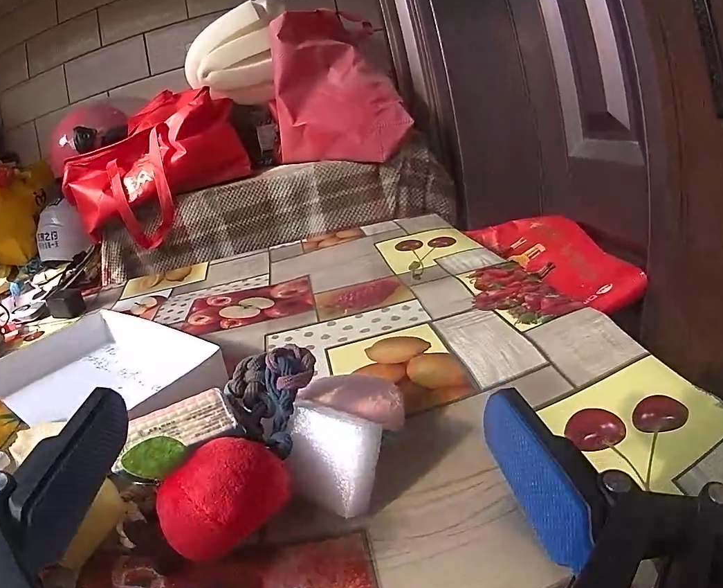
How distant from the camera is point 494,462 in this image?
224mm

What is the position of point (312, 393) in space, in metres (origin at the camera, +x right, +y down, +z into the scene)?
(-0.029, 0.060, 0.252)

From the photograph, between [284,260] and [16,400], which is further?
[284,260]

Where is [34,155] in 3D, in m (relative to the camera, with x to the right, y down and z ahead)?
(-0.967, -0.408, 0.955)

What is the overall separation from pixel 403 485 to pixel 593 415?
125 mm

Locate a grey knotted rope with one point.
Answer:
(269, 393)

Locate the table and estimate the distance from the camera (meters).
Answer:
(483, 504), 0.197 meters

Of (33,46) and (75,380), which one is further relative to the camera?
(33,46)

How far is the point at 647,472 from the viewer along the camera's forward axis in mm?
178

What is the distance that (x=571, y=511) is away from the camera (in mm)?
69

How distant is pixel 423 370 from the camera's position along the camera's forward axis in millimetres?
327

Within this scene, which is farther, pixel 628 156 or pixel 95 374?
pixel 628 156

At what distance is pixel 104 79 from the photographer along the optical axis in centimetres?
92.9

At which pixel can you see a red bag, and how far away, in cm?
[560,255], 67.8 cm

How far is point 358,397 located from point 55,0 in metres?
1.402

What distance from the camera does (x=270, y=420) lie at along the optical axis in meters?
0.215

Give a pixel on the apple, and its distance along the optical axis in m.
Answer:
(221, 497), 0.158 m

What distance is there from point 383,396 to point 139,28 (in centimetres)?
119.5

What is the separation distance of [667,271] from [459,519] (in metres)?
0.509

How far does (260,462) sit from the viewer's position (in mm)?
179

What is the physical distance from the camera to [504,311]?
1.241 ft
